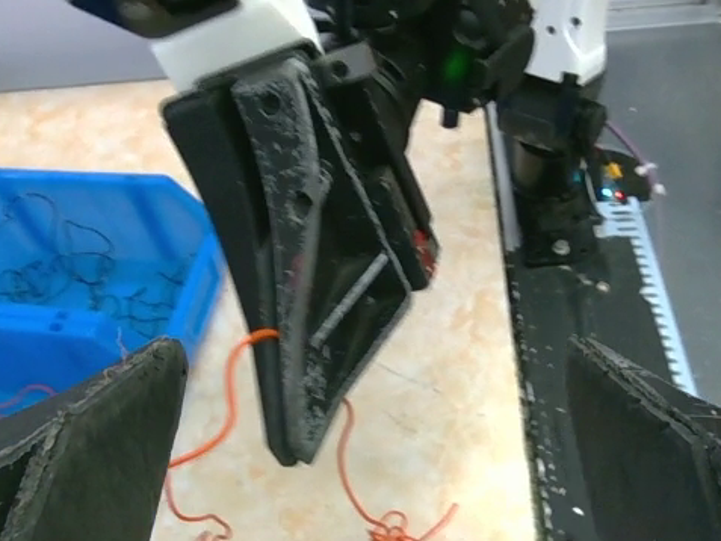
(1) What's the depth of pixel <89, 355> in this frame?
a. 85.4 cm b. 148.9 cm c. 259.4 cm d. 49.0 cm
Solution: d. 49.0 cm
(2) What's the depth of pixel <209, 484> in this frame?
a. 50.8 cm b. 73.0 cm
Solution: a. 50.8 cm
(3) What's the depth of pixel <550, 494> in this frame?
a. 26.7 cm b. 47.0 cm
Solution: b. 47.0 cm
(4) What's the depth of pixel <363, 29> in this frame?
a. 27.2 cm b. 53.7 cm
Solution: a. 27.2 cm
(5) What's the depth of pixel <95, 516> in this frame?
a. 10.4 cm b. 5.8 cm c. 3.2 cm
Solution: a. 10.4 cm
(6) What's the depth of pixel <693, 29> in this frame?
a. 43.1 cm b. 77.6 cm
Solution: b. 77.6 cm
